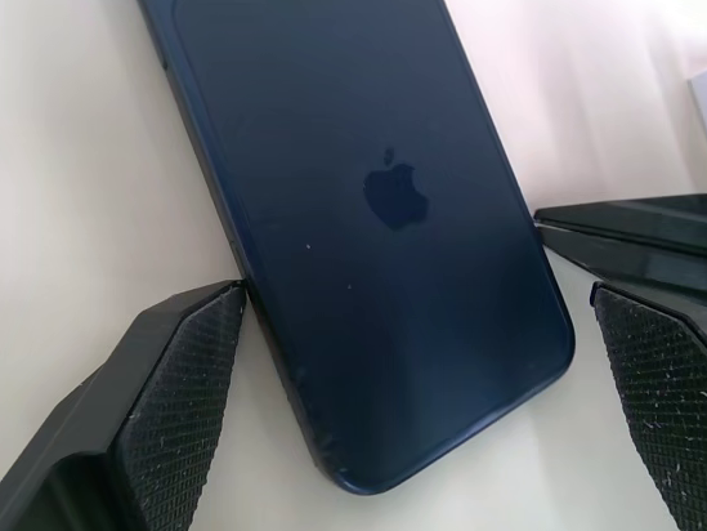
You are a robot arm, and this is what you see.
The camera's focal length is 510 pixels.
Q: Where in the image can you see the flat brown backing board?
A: The camera can't see the flat brown backing board from here.
Q: How far into the scene is pixel (x=470, y=267), counting from the camera in millimetres?
A: 117 millimeters
